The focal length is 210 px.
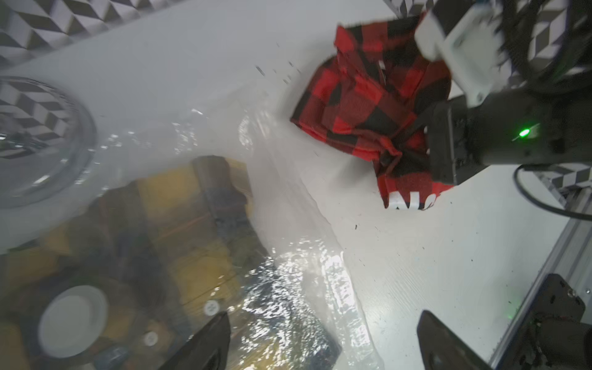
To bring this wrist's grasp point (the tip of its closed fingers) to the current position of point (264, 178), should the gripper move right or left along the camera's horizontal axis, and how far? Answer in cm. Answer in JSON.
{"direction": "left", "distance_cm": 6.0}

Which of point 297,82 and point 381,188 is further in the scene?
point 297,82

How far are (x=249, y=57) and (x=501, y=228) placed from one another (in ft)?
1.649

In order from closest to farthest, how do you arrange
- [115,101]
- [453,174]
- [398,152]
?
[453,174] < [398,152] < [115,101]

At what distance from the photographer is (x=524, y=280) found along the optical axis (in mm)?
340

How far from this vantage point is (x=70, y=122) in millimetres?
255

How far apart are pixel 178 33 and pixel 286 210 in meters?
0.312

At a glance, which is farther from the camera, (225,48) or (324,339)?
(225,48)

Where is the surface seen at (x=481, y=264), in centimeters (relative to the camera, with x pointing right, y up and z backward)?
(28.0, -10.7, -33.2)

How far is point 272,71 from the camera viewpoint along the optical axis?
0.337m

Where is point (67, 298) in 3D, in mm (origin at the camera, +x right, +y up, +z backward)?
(-212, -87, -182)

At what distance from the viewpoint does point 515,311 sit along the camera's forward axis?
0.323 meters

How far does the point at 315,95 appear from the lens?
30.4 centimetres

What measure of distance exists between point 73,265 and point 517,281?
23.26 inches

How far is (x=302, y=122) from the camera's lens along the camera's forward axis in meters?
0.298

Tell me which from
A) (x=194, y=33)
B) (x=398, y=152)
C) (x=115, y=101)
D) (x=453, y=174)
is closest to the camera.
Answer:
(x=453, y=174)

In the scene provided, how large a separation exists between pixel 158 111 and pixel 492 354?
22.83 inches

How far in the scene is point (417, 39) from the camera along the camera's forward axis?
0.198 meters

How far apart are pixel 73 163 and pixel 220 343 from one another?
308 mm

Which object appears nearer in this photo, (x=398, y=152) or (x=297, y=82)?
(x=398, y=152)

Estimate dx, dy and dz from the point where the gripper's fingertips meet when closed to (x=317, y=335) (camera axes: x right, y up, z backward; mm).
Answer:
(12, -107, -151)

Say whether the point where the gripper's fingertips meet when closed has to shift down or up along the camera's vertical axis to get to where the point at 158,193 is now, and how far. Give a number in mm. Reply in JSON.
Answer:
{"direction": "up", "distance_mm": 49}

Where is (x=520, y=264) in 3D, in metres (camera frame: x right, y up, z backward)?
(0.359, -0.113, -0.347)

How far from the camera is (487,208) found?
0.359m

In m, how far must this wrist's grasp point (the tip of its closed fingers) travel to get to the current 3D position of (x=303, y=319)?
0.170

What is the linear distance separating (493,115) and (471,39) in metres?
0.065

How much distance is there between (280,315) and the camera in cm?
22.6
